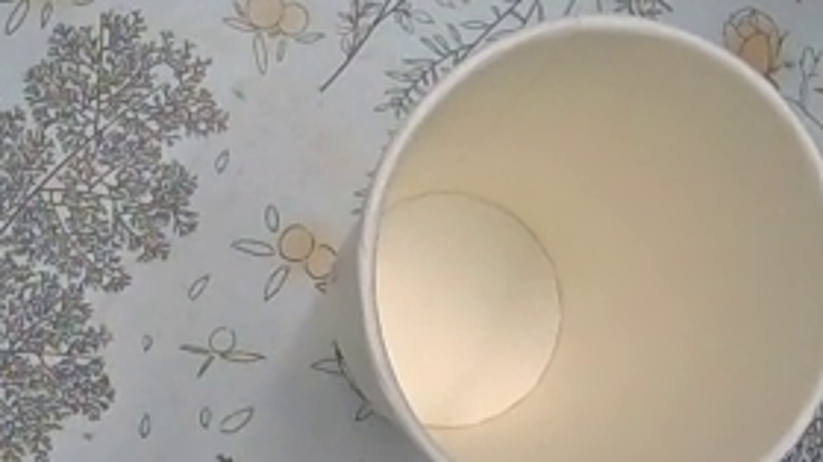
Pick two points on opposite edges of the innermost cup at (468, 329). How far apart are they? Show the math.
Real span ~ 6.0 cm
Endpoints: (468, 195), (468, 425)
Apparent span = 425 - 195 = 230 px
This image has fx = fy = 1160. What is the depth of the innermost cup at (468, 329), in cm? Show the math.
Distance from the camera = focal length * real span / apparent span = 1160 * 6.0 / 230 = 30.3 cm
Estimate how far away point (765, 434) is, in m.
0.204
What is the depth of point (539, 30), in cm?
19.2
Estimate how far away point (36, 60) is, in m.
0.293
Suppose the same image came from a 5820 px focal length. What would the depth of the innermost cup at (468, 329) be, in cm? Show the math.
Distance from the camera = focal length * real span / apparent span = 5820 * 6.0 / 230 = 151.8 cm
